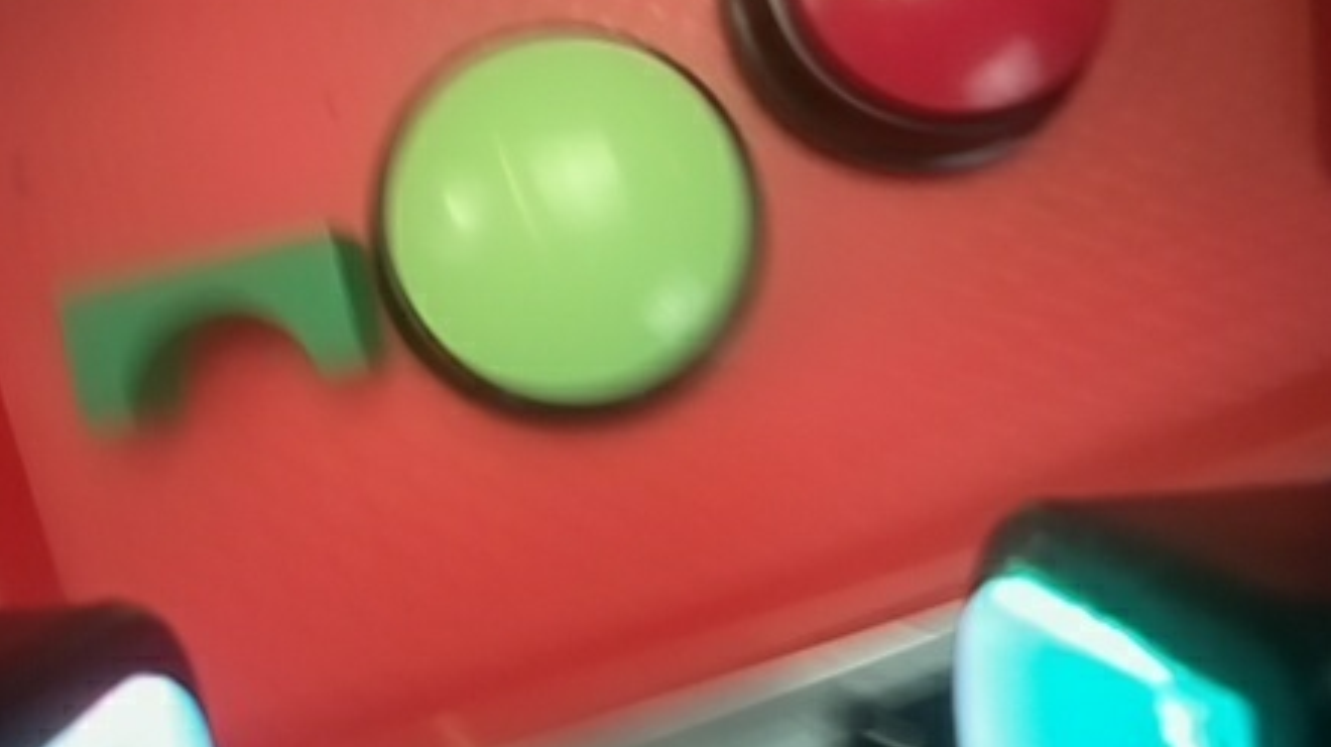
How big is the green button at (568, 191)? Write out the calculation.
True size ≈ 7.5 cm
Edge pixels: (568, 34), (568, 406)
Size in the image = 406 - 34 = 372 px
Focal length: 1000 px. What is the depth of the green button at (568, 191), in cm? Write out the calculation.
Distance from the camera = focal length * true size / size in the image = 1000 * 7.5 / 372 = 20.2 cm
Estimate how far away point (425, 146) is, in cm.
19.9
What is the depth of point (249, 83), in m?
0.232
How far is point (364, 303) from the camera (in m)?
0.210
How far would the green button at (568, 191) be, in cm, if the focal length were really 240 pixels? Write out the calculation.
Distance from the camera = focal length * true size / size in the image = 240 * 7.5 / 372 = 4.8 cm
